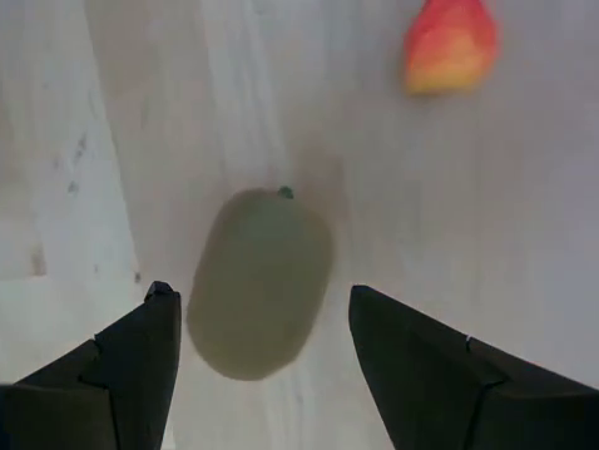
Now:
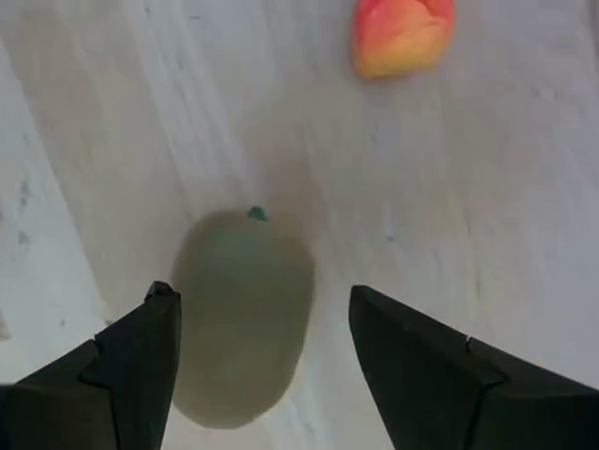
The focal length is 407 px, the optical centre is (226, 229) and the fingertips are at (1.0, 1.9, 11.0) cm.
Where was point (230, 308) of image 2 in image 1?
[254, 276]
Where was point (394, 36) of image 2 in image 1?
[441, 60]
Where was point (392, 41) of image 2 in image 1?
[439, 64]
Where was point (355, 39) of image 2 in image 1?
[406, 57]
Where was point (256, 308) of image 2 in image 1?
[276, 280]
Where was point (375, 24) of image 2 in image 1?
[425, 47]
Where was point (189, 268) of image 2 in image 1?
[221, 238]
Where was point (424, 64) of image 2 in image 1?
[464, 87]
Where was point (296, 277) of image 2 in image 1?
[314, 259]
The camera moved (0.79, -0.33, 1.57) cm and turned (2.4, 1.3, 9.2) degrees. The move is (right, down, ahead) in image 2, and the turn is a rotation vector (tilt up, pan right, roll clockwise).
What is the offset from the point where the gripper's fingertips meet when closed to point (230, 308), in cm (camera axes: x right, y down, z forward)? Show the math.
Match in image 1: (254, 276)
Lens distortion: small
Without the rotation = (254, 276) rotated by (-2.4, -1.3, -9.2) degrees = (253, 289)
Parallax in x = 253 - 230 = 23 px
Pixels from centre = 253 - 226 = 27 px
Depth = (focal length * move right - pixels from centre * move ahead) / parallax = (407 * 0.79 - 27 * 1.57) / 23 = (321.53 - 42.39) / 23 = 279.14 / 23 = 12.1 cm
Right of the camera = (x - centre x) * depth / focal length = (230 - 226) * 12.1 / 407 = 0.1 cm
Down from the camera = (y - centre y) * depth / focal length = (308 - 229) * 12.1 / 407 = 2.3 cm
From the fingertips = (right, down, depth) - fingertips = (0.1, 2.3, 12.1) - (1.0, 1.9, 11.0) = (-0.9, 0.4, 1.1) cm
Would closing now pinch that exact spot? maybe
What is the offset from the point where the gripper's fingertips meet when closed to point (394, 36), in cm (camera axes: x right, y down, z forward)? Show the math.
Match in image 1: (441, 60)
Lens distortion: small, but there's too little parallax to triangulate reliably
Depth by eye: about 10.7 cm
Right of the camera = (x - centre x) * depth / focal length = (394 - 226) * 10.7 / 407 = 4.4 cm
Down from the camera = (y - centre y) * depth / focal length = (36 - 229) * 10.7 / 407 = -5.1 cm
From the fingertips = (right, down, depth) - fingertips = (4.4, -5.1, 10.7) - (1.0, 1.9, 11.0) = (3.4, -7.0, -0.3) cm
Would closing now pinch that exact spot? no
